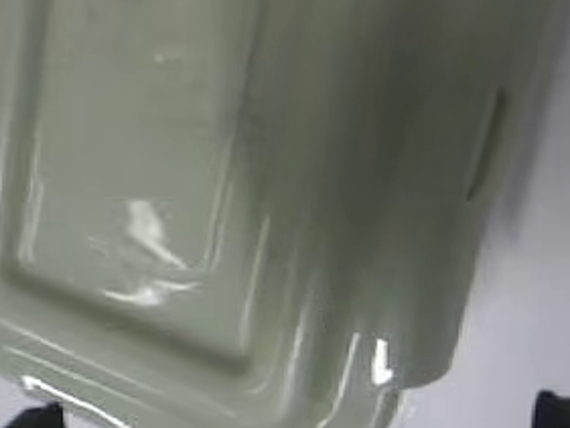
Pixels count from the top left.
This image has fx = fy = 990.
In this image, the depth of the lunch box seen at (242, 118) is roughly 161 mm.
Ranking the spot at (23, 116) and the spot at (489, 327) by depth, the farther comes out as the spot at (489, 327).
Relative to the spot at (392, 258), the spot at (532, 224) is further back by 47 mm.
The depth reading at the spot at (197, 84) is 164 mm.
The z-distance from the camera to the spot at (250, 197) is 162 mm.
